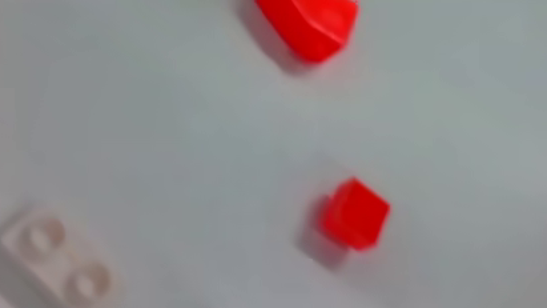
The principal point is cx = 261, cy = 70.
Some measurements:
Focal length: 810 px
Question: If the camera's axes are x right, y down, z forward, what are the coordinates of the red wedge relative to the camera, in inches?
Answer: [0.6, -0.8, 10.3]

